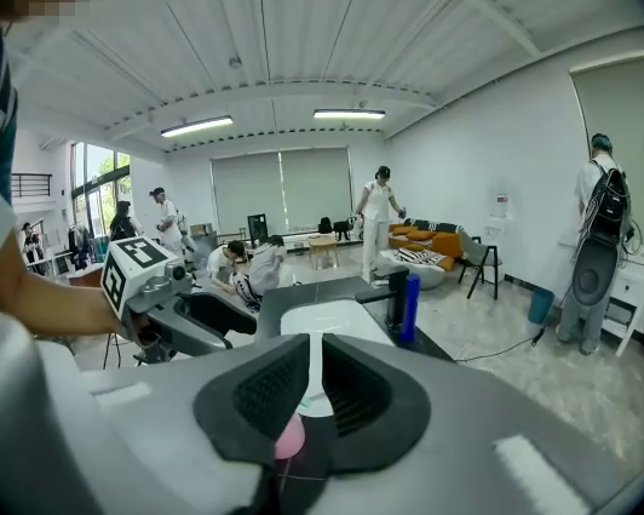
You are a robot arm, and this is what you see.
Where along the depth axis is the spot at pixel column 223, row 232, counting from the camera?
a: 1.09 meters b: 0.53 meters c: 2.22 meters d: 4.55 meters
d
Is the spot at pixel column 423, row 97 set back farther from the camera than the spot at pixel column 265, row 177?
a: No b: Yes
a
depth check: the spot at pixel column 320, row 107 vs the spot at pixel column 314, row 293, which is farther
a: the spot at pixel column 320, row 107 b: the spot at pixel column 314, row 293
a
